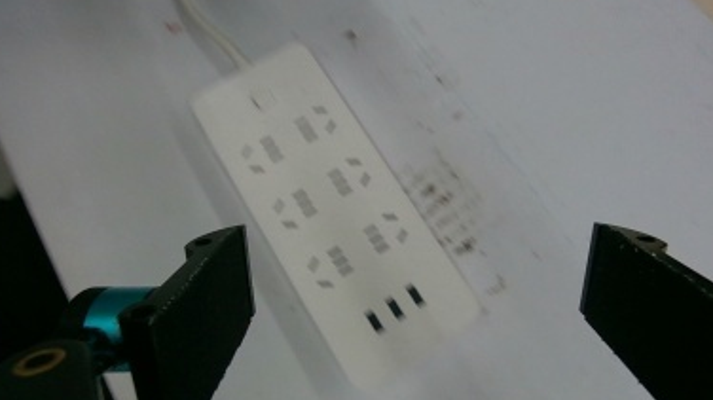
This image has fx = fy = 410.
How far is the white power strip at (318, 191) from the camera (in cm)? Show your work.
Real span ≈ 21.0 cm
Edge pixels: (243, 73), (422, 354)
Span in pixels = √((422 − 243)² + (354 − 73)²) = 333 px
Distance = focal length × real span ÷ span in pixels = 410 × 21.0 ÷ 333 = 25.9 cm
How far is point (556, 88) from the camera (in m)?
0.300
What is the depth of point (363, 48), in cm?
31.1
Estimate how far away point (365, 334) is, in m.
0.231
